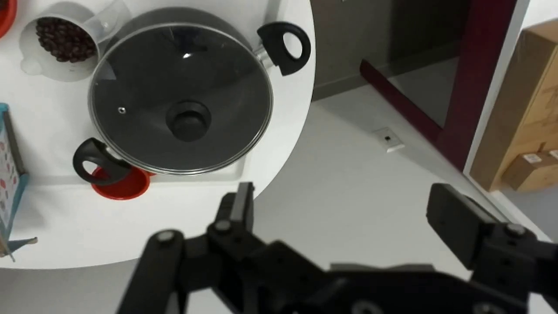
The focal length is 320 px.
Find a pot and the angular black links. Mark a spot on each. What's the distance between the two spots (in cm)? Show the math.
Pot: at (180, 98), depth ≈ 42.2 cm
Angular black links: at (158, 271), depth ≈ 9.0 cm
Offset in the image plane ≈ 14.5 cm
Depth offset = 42.2 - 9.0 = 33.2 cm
Distance = √(offset in the image plane² + depth offset²) = √(14.5² + 33.2²) = 36.2 cm
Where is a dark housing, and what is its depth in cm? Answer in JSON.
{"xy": [348, 290], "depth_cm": 7.7}
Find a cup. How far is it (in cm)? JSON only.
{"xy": [130, 187], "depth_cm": 56.8}
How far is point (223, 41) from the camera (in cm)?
39.4
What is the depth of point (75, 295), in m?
0.821
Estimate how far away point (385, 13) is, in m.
1.344
